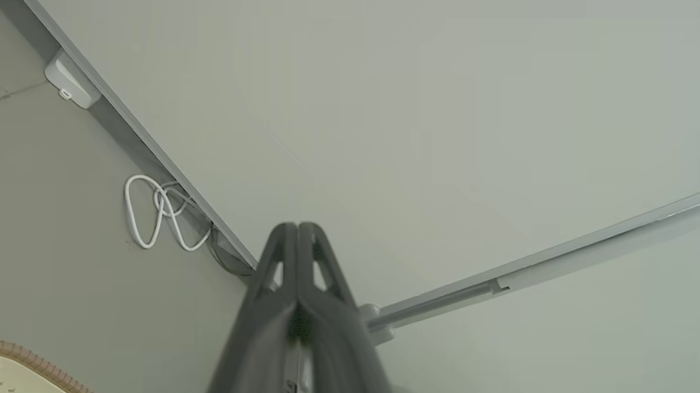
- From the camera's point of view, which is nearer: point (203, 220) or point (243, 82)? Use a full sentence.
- The nearer to the camera, of point (203, 220) and point (243, 82), is point (243, 82).
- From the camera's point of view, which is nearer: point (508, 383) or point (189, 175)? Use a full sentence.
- The nearer to the camera, of point (508, 383) and point (189, 175), is point (189, 175).
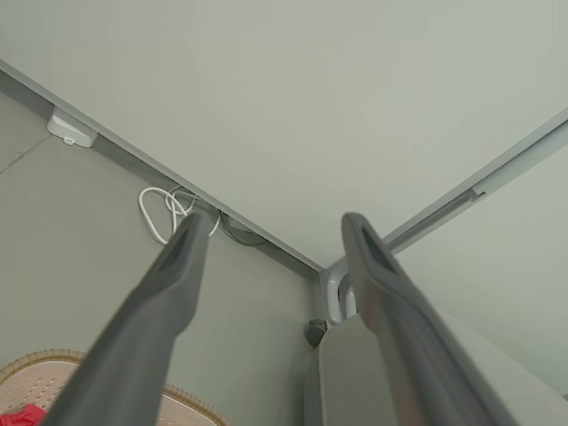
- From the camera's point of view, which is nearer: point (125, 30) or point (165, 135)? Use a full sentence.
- The nearer to the camera, of point (125, 30) and point (165, 135), is point (125, 30).
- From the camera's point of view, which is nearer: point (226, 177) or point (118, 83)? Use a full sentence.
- The nearer to the camera, of point (226, 177) and point (118, 83), is point (118, 83).
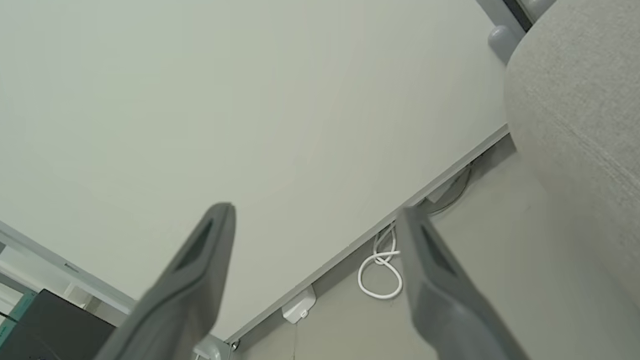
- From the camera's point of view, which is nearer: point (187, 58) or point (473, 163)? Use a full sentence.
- The nearer to the camera, of point (187, 58) and point (473, 163), is point (187, 58).
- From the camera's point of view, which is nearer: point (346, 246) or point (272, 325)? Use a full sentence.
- The nearer to the camera, of point (346, 246) and point (272, 325), is point (346, 246).
